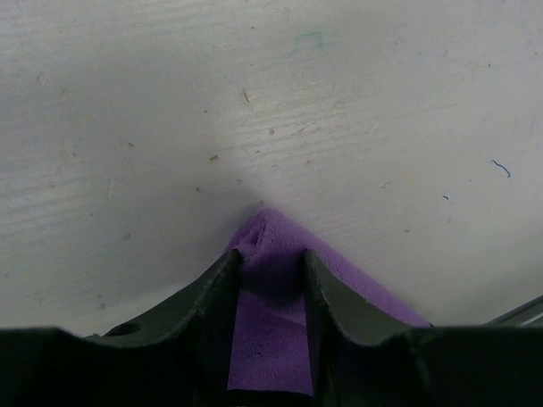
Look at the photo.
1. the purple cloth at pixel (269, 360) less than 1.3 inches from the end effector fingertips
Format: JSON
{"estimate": false}
